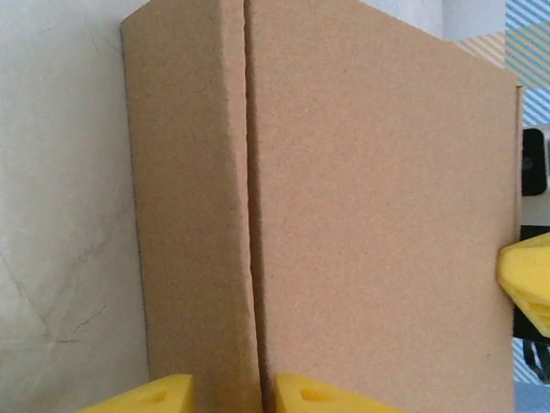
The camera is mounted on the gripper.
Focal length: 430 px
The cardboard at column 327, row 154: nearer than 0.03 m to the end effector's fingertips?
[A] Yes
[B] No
[B]

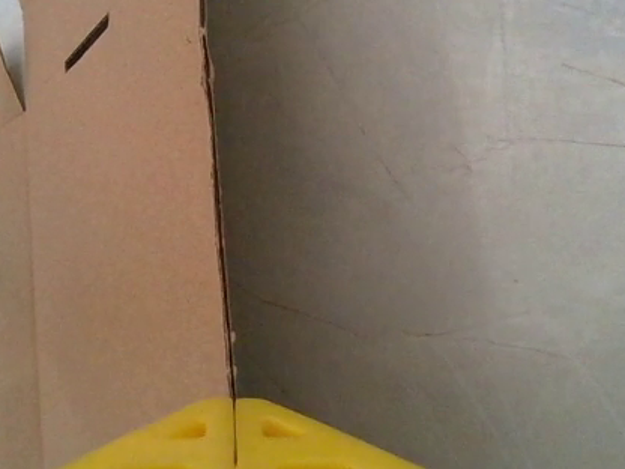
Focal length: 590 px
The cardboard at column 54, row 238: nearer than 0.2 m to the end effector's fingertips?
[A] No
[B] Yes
[B]

